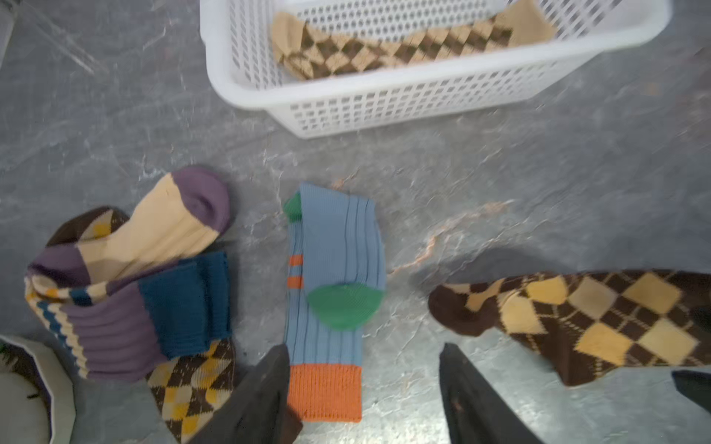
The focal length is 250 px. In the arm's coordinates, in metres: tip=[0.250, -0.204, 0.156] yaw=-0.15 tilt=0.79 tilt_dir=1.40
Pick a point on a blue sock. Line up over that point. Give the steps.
Blue sock: at (331, 269)
Spot straight below the gripper: (356, 329)
Offset right in the picture: about -0.024 m
Offset up in the picture: about 0.049 m
Picture right, in the arm's axes = (cos(yaw), sin(yaw)) = (cos(-0.15), sin(-0.15)) = (0.989, -0.149)
Picture up, in the arm's axes = (-sin(yaw), cos(yaw)) = (0.149, 0.989)
Move = offset right * picture right + offset up * picture up = -0.024 * (0.989, -0.149) + 0.049 * (0.149, 0.989) = (-0.016, 0.052) m
Goal = tip + move = (0.250, -0.204) + (-0.016, 0.052) = (0.234, -0.152) m
Length of the move = sqrt((-0.016)^2 + 0.052^2) = 0.054 m
Already lined up (within 0.02 m)? 0.054 >= 0.02, so no
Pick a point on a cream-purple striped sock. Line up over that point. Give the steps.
Cream-purple striped sock: at (154, 238)
Spot straight below the gripper: (356, 329)
Offset right in the picture: about -0.188 m
Offset up in the picture: about 0.076 m
Picture right, in the arm's axes = (cos(yaw), sin(yaw)) = (cos(-0.15), sin(-0.15)) = (0.989, -0.149)
Picture up, in the arm's axes = (-sin(yaw), cos(yaw)) = (0.149, 0.989)
Move = offset right * picture right + offset up * picture up = -0.188 * (0.989, -0.149) + 0.076 * (0.149, 0.989) = (-0.175, 0.103) m
Goal = tip + move = (0.250, -0.204) + (-0.175, 0.103) = (0.075, -0.101) m
Length of the move = sqrt((-0.175)^2 + 0.103^2) = 0.203 m
Already lined up (within 0.02 m)? 0.203 >= 0.02, so no
